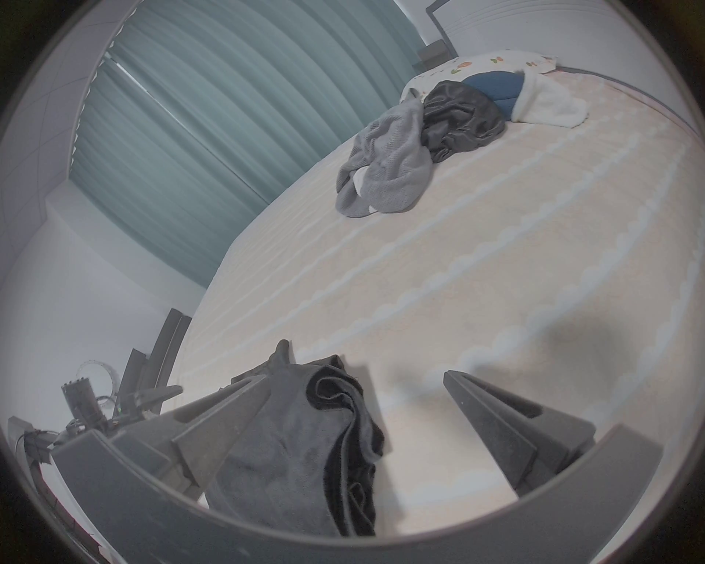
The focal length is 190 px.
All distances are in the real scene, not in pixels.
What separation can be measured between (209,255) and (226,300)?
1.757 m

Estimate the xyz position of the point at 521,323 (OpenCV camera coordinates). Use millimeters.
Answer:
(120, 28, 106)

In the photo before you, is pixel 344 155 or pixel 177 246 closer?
pixel 344 155

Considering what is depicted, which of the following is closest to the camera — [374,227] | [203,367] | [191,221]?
[374,227]

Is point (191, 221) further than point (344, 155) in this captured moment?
Yes

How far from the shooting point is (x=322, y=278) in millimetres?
283

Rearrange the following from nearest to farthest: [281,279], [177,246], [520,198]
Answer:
[520,198] → [281,279] → [177,246]

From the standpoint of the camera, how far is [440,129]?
0.771 feet

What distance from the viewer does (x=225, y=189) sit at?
52.93 inches

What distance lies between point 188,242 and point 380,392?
240.9 centimetres

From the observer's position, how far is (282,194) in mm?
1098

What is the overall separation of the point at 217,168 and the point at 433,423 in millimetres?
1884

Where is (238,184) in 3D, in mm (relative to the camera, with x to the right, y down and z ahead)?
(-946, -820, 1335)

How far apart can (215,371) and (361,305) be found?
39.0cm

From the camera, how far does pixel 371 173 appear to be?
0.258m

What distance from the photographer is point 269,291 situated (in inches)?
14.69

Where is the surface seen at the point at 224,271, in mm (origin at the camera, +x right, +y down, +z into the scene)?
(-676, -62, 895)

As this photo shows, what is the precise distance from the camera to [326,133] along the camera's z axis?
114.3 centimetres

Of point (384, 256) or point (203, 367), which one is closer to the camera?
point (384, 256)

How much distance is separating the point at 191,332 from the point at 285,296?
2.615ft

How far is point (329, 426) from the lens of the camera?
13.9cm

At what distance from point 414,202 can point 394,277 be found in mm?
125

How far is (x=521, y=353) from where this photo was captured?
0.318 ft
